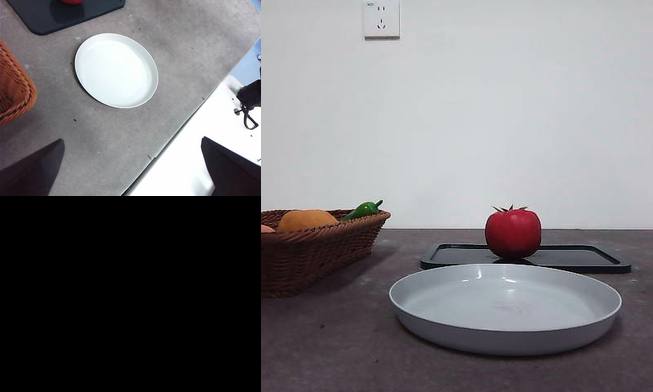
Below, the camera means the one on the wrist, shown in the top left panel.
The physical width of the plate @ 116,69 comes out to 190 mm.
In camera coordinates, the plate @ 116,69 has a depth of 417 mm.
